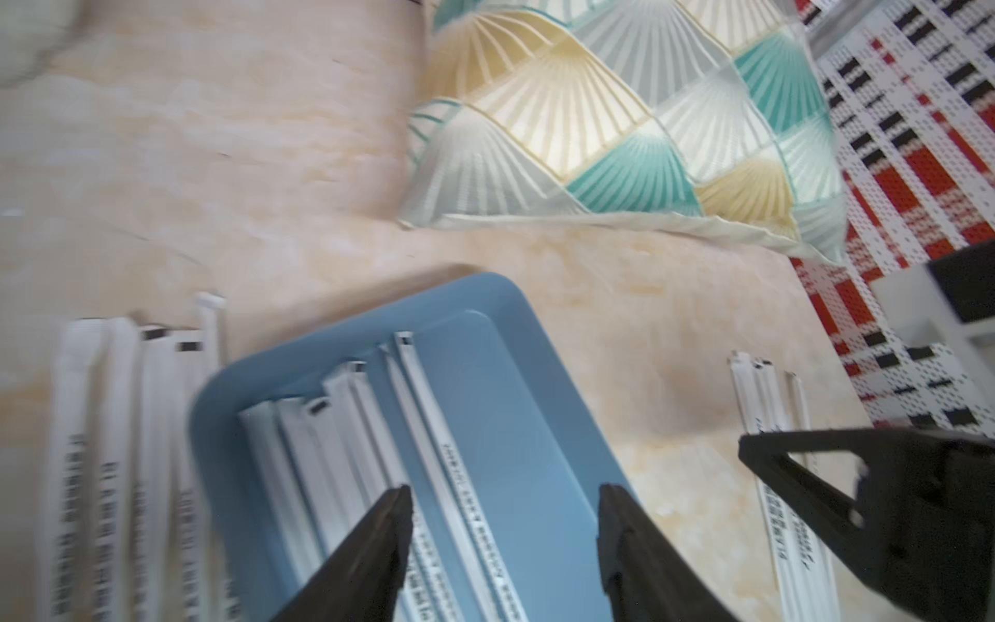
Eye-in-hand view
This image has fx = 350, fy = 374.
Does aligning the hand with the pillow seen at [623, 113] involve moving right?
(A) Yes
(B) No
A

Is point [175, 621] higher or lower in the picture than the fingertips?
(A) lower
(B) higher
A

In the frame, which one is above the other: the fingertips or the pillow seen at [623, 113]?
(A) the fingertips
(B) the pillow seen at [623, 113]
B

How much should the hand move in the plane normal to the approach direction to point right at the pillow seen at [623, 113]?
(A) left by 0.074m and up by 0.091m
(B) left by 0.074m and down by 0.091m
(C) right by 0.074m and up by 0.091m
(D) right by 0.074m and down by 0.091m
C

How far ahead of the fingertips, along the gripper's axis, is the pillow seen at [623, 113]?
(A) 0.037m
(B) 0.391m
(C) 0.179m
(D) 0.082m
C

